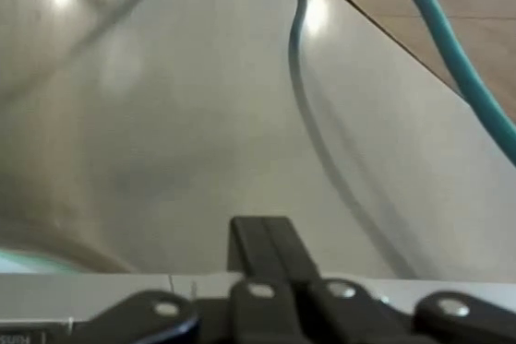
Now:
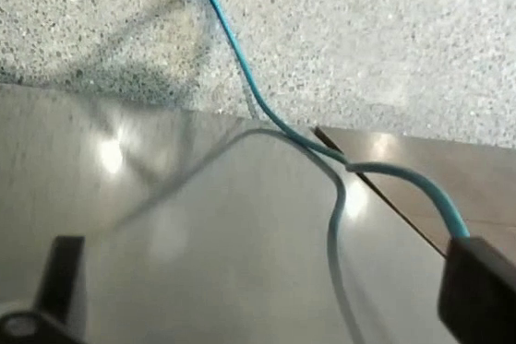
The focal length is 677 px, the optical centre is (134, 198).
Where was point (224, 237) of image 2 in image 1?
[176, 58]
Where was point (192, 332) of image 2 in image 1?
[144, 167]
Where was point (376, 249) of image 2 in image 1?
[341, 58]
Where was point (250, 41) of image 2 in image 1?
out of view
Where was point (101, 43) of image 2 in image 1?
out of view
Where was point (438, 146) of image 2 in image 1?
out of view
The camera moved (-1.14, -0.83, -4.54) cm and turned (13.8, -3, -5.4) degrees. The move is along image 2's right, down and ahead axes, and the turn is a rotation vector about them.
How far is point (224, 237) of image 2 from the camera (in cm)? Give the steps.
In image 1: (176, 58)
Lens distortion: small
Without the rotation = (176, 58) rotated by (-13.8, 3, 5.4) degrees = (216, 229)
Disparity in x = 216 - 224 = -8 px, too small to triangulate
Depth by eye ≈ 47.8 cm
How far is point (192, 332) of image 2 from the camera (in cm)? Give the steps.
In image 1: (144, 167)
Lens distortion: small
Without the rotation = (144, 167) rotated by (-13.8, 3, 5.4) degrees = (175, 335)
Disparity in x = 175 - 192 = -17 px
Pixels from centre = 175 - 134 = 41 px
Depth = (focal length · move right - pixels from centre · move ahead) / disparity = (677 · (-1.14) - 41 · (-4.54)) / (-17) = (-771.78 - (-186.14)) / (-17) = -585.64 / (-17) = 34.4 cm
